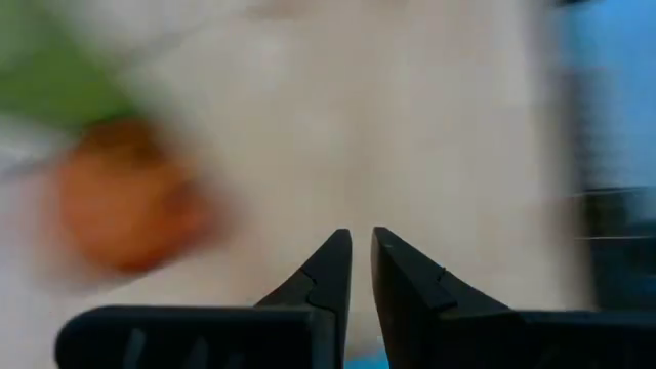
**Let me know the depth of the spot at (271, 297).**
approximately 0.062 metres

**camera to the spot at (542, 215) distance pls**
approximately 0.344 metres

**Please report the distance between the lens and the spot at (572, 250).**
approximately 0.337 metres

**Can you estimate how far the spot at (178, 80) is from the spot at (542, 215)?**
approximately 0.387 metres

